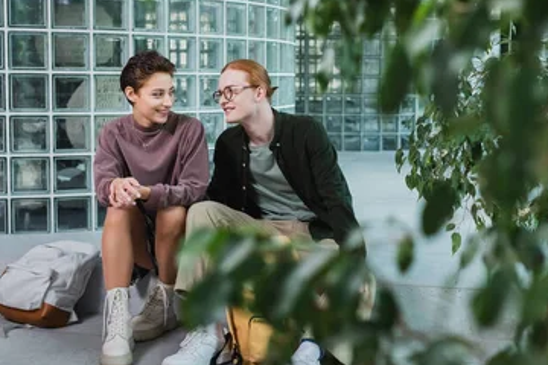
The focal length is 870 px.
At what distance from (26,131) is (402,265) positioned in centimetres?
353

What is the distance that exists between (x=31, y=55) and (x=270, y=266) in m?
3.54

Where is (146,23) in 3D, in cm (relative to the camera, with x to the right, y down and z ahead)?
(-61, -76, 416)

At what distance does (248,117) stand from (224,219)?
31 cm

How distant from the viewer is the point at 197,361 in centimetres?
243

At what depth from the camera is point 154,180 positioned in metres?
2.72

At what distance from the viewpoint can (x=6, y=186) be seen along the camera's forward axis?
3.95 metres

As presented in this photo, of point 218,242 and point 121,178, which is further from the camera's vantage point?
point 121,178

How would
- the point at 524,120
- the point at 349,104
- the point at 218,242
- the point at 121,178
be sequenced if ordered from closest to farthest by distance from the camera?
1. the point at 524,120
2. the point at 218,242
3. the point at 121,178
4. the point at 349,104

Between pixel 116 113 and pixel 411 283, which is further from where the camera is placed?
pixel 116 113

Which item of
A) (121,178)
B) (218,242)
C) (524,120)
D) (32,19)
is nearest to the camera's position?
(524,120)

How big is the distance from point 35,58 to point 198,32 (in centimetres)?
81

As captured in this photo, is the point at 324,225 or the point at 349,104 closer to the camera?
the point at 324,225

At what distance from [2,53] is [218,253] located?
3.56 metres

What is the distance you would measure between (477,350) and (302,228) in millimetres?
2018

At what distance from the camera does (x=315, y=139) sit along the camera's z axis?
253cm

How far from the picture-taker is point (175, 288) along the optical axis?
249cm

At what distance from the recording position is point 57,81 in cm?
399

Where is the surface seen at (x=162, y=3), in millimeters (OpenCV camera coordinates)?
(-534, -854, 4156)

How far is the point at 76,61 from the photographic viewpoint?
158 inches

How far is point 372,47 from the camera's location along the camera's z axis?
9697 mm

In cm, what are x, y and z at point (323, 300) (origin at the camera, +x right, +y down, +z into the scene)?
(13, 31, 226)

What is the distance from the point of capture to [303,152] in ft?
8.33
